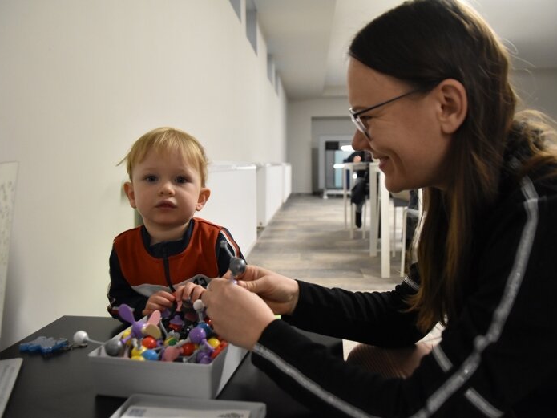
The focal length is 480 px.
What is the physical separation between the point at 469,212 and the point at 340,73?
9781mm

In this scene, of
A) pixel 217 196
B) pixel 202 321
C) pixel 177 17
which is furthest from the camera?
pixel 217 196

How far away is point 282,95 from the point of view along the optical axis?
9985mm

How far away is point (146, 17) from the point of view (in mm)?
1633

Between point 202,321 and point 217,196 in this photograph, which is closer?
point 202,321

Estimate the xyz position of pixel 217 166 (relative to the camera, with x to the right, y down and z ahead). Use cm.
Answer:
(-32, -22, 249)

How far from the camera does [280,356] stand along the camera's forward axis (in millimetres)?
646

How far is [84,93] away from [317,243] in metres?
3.85

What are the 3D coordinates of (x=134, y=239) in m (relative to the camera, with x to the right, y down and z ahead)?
(-0.36, 0.08, 1.18)

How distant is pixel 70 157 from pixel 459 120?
2.88ft

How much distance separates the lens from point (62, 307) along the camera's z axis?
1.13m

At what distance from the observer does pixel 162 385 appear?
2.16 ft

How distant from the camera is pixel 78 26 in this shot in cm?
116

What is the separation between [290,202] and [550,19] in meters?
5.42

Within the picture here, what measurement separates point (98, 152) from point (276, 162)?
6793 mm

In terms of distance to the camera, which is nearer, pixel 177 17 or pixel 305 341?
pixel 305 341

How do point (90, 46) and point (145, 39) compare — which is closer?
point (90, 46)

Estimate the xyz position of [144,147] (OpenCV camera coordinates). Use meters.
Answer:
(-0.33, -0.15, 1.17)

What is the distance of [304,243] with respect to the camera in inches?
191

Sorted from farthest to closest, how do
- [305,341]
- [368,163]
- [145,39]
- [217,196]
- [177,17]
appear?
[368,163]
[217,196]
[177,17]
[145,39]
[305,341]

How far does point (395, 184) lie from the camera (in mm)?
826

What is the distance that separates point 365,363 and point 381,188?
292cm

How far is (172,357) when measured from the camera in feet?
2.28
